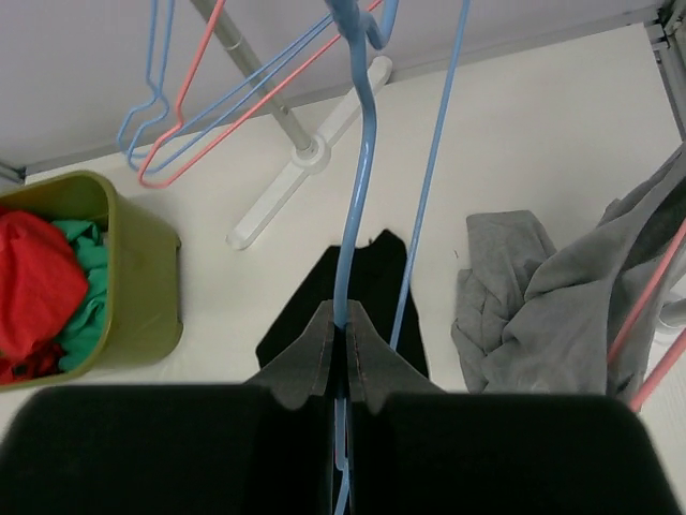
Q1. Pixel (x=84, y=117): how much farther than pixel (x=548, y=37)?
A: 269 mm
B: 583 mm
C: 124 mm
A1. C

Q2. i need the depth for pixel (x=189, y=91)
A: 184 mm
B: 286 mm
C: 691 mm
D: 444 mm
A2. C

Q3. Pixel (x=189, y=91) and pixel (x=46, y=348): distance?
A: 446 mm
B: 204 mm
C: 975 mm
A3. A

Q4. Pixel (x=242, y=481) — depth?
A: 13 mm
B: 33 mm
C: 21 mm
A4. B

Q5. depth of pixel (x=368, y=215)
A: 615 mm
B: 1173 mm
A5. A

Q6. Any idea how far pixel (x=368, y=215) is from pixel (x=242, y=481)?
A: 1092 mm
B: 590 mm
A6. B

Q7. Please report the distance between the lens and pixel (x=46, y=348).
A: 566 mm
B: 1202 mm
C: 266 mm
A7. A

